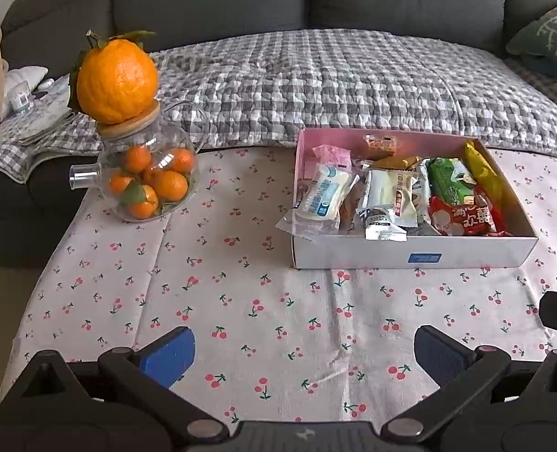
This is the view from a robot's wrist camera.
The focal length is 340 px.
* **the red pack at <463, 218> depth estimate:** 284 mm
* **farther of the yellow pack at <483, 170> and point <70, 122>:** Point <70, 122>
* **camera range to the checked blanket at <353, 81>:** 470 mm
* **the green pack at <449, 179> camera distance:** 335 mm
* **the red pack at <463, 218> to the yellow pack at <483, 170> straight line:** 92 mm
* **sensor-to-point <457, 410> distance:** 58 mm
